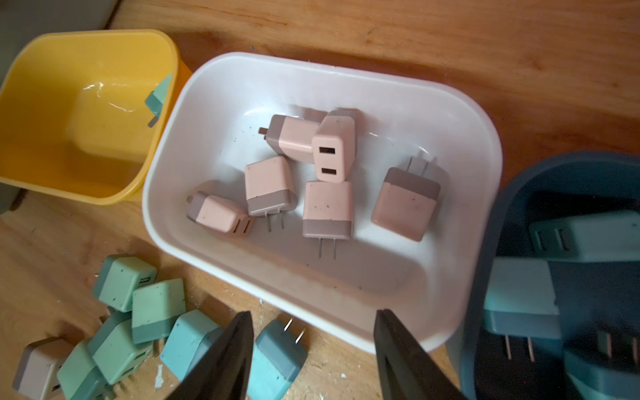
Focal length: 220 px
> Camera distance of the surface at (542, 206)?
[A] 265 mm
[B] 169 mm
B
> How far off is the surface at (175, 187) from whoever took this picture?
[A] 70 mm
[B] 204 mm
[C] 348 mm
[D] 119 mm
B
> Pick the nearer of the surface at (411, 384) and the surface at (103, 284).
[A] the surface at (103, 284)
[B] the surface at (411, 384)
B
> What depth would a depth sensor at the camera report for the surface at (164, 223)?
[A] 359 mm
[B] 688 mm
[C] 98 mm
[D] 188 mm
D
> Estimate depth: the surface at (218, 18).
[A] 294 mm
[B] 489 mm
A
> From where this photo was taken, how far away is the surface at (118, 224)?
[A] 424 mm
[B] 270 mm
B
